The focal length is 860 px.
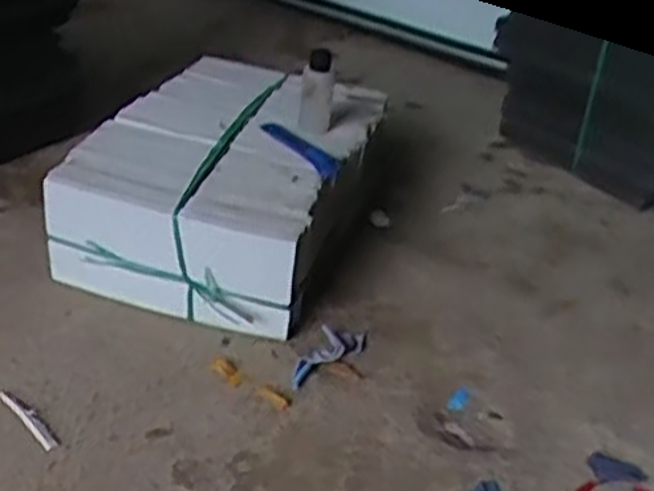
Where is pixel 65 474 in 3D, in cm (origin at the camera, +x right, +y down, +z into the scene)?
(-22.1, 19.3, 72.0)

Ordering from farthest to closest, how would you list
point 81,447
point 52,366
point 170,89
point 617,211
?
point 617,211
point 170,89
point 52,366
point 81,447

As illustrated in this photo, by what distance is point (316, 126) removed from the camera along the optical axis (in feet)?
3.42

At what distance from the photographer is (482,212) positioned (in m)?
1.24

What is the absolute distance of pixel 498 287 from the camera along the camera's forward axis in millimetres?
1029

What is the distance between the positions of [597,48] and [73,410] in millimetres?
881

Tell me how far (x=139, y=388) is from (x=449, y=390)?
30.7 centimetres

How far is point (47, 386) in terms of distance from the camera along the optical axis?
0.80 meters

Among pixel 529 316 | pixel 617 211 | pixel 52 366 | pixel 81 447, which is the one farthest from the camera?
pixel 617 211

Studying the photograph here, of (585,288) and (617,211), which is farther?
(617,211)

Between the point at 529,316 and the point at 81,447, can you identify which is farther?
the point at 529,316

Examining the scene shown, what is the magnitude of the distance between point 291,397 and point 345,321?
12.7 cm

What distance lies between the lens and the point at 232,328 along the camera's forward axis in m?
0.88

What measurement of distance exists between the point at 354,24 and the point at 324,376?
3.852 feet

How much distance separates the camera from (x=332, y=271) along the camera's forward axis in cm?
102.8

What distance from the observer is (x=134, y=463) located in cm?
74.2

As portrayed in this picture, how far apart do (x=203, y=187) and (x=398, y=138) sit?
1.960ft

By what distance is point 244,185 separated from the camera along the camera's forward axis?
0.90 meters

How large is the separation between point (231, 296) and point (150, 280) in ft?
0.30

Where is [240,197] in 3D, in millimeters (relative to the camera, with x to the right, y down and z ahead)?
(-89, -50, 882)

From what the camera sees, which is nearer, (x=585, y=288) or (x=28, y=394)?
(x=28, y=394)

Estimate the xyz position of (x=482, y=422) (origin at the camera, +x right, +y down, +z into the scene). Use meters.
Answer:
(0.153, 0.175, 0.845)

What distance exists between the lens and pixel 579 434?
834mm
